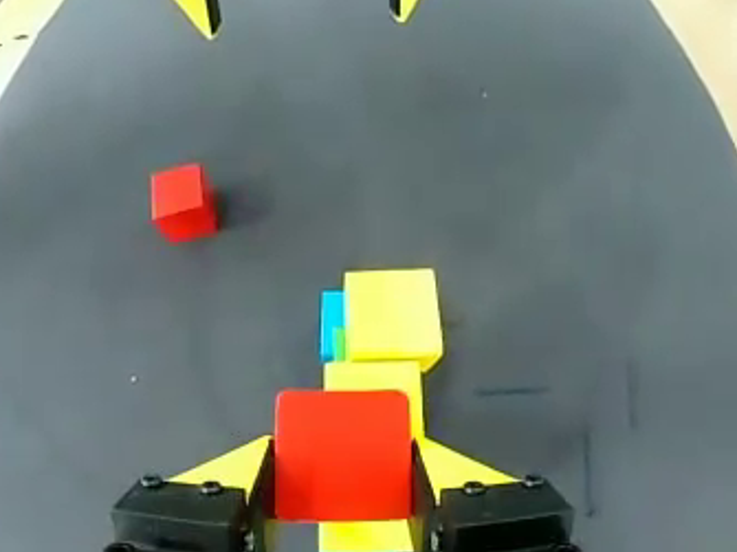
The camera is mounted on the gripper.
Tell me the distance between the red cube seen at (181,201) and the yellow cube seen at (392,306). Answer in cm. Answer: About 14.5 centimetres apart.
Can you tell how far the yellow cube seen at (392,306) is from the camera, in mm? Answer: Approximately 148 millimetres.
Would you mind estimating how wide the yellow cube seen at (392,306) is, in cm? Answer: That'd be about 3.0 centimetres.
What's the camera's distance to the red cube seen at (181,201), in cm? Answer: 23.4 centimetres from the camera.
